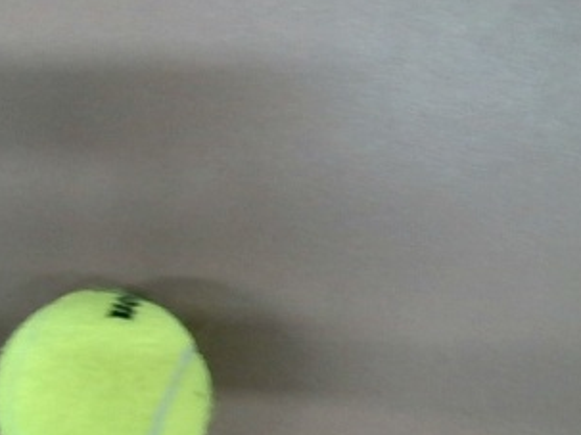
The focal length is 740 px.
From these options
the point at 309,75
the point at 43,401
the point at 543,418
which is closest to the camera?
the point at 43,401

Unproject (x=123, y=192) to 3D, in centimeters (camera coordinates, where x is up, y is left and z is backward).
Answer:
(0.9, 5.9, -25.5)

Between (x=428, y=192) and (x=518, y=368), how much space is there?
70mm

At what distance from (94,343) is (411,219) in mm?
114

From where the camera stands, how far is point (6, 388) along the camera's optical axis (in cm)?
21.3

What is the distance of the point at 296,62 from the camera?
9.83 inches

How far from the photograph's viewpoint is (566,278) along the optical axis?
0.264m

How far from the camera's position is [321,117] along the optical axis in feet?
0.830

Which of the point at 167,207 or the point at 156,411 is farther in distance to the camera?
the point at 167,207

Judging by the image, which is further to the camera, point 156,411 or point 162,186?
point 162,186

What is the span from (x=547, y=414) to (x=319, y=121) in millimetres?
129

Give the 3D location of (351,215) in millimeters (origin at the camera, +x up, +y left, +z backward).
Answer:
(0, -20, -259)

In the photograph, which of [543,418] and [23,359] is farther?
[543,418]

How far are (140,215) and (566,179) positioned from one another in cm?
14.1

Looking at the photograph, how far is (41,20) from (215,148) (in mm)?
74

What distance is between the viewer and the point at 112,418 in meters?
0.209

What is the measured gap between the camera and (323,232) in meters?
0.259

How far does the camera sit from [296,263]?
0.261 m

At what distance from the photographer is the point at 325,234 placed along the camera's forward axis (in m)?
0.260

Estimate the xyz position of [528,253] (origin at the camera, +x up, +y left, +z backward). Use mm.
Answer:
(-12, -78, -262)

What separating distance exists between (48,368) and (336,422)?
0.110 meters

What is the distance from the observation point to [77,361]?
8.28 inches

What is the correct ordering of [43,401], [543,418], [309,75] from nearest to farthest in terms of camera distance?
[43,401], [309,75], [543,418]
